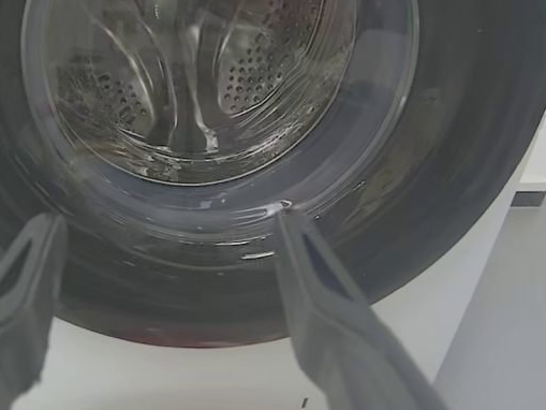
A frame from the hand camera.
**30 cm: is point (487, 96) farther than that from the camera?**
Yep.

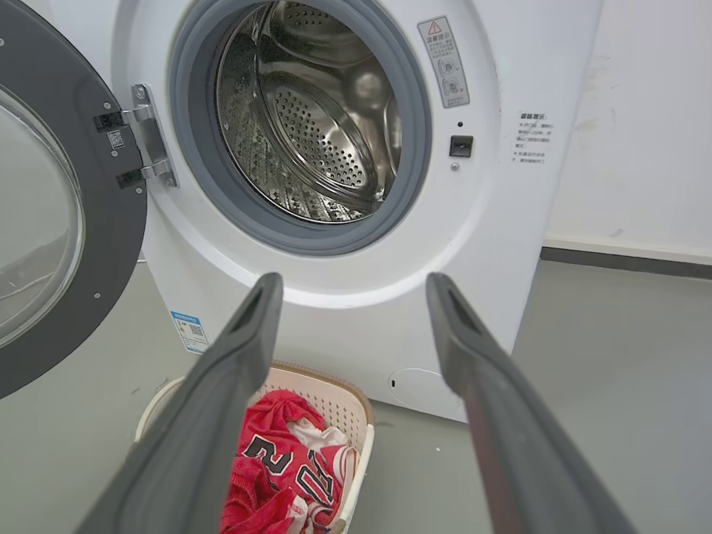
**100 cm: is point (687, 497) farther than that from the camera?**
Nope.

